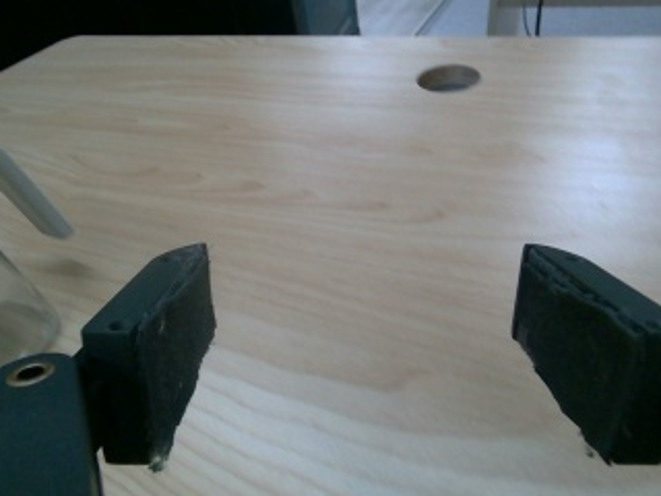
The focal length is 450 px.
depth reading for point x=71, y=430 ... 2 in.
depth reading for point x=587, y=466 ... 6 in.
depth reading for point x=620, y=73 ... 13 in.
depth reading for point x=494, y=67 ... 14 in.
depth reading for point x=585, y=42 ... 14 in.
depth reading for point x=259, y=218 ... 11 in.
Distance (point x=71, y=430, point x=587, y=466) ... 6 in.
